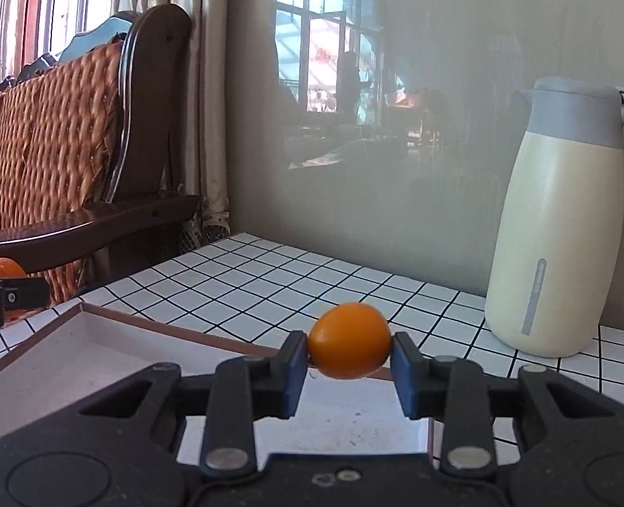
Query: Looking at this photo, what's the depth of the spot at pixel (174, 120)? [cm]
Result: It's roughly 69.7cm from the lens.
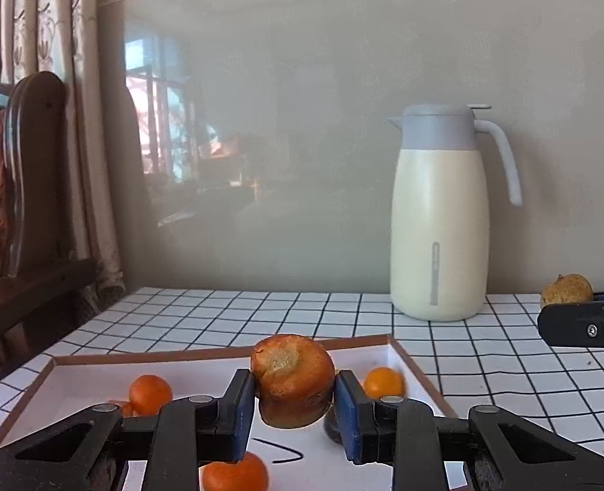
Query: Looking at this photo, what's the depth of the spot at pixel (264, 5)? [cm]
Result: It's roughly 64.8cm from the lens.
